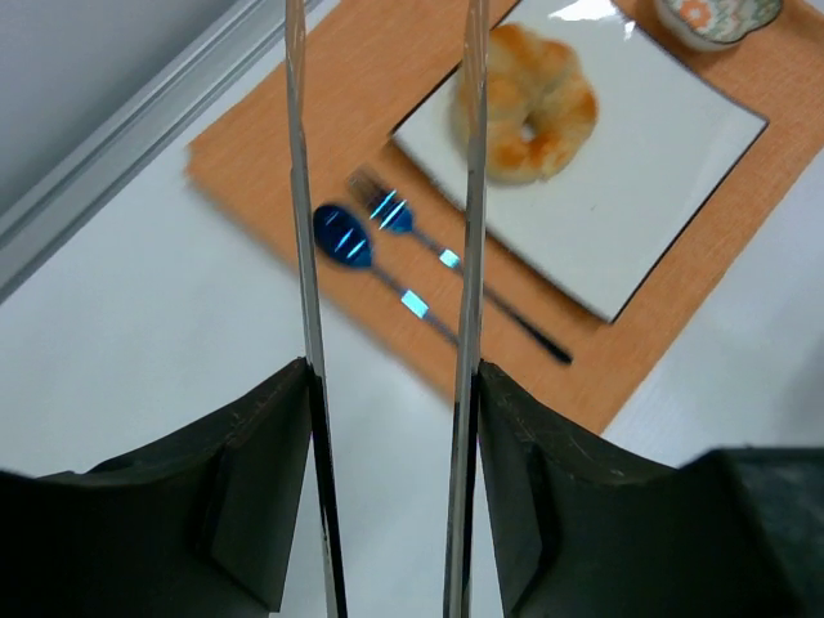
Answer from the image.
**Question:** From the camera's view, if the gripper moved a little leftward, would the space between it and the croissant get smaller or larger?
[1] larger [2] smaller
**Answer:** 1

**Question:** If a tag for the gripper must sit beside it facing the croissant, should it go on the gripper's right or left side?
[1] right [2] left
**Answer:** 1

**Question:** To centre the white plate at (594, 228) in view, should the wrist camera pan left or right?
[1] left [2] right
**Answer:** 2

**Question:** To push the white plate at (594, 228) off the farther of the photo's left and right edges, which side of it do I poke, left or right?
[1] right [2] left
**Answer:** 1

